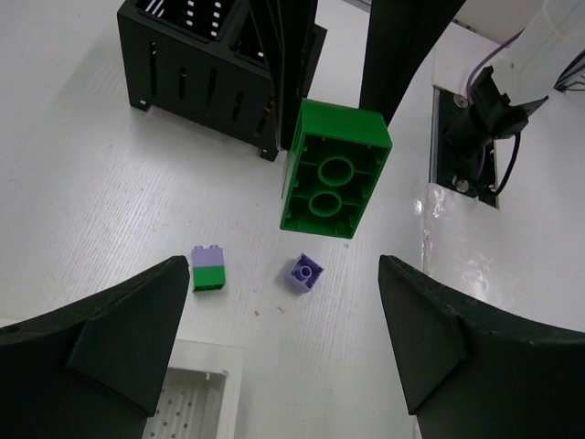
| approach-axis distance from fingertips to the green brick at column 342, row 145 (centimetres) | 1.9 |
| the black container at column 194, row 57 approach depth from fingertips (centimetres) | 26.0 |
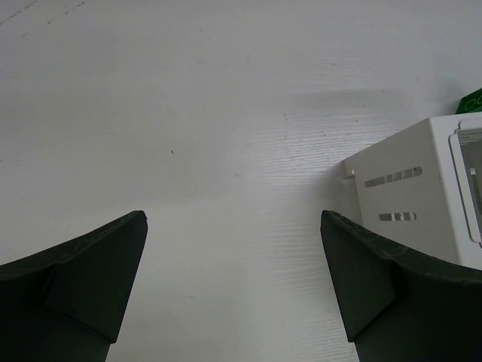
| approach-axis distance from fingertips to the white box at column 419, row 177 (centimetres) | 4.4 |
| the green brick at column 471, row 103 approach depth from fingertips (centimetres) | 18.9 |
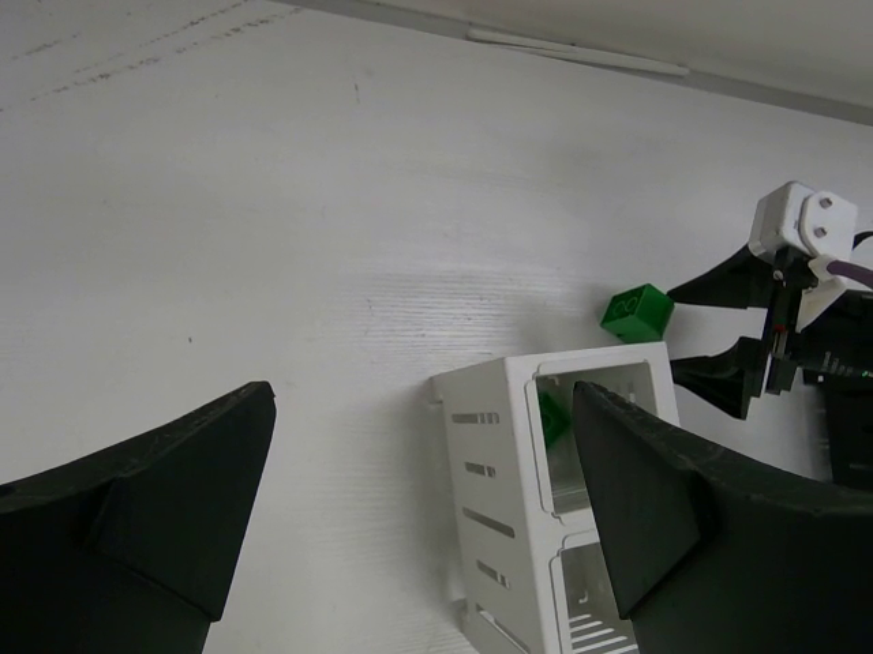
| approach-axis distance from fingertips to the green lego at column 637, row 314 (centimetres) | 18.9 |
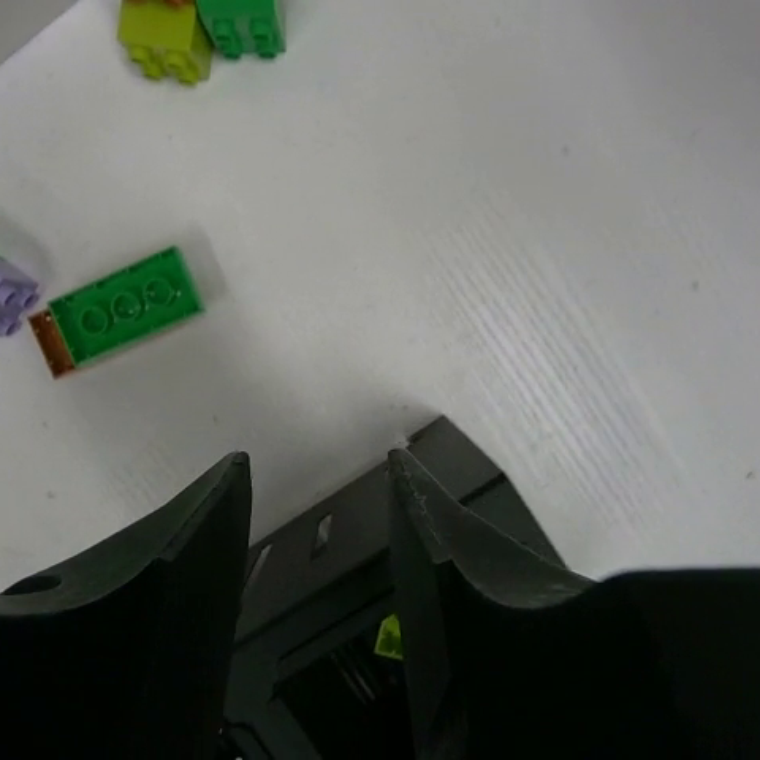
| approach-axis distance from fingertips to the tiny yellow-green lego at column 163, row 38 (centimetres) | 19.3 |
